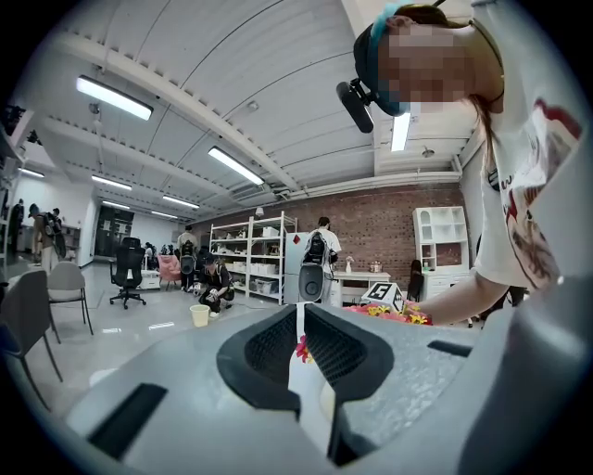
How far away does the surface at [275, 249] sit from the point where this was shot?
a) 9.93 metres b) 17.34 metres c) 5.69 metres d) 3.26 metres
d
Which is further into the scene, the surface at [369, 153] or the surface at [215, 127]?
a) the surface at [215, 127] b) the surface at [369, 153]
b
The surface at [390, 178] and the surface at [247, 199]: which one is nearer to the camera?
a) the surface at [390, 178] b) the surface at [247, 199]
a
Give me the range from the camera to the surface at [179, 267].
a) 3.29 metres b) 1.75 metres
a
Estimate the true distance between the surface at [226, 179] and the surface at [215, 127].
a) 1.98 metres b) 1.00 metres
a
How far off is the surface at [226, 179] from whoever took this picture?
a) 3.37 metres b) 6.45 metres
a
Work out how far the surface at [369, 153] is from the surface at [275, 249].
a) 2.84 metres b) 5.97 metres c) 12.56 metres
a
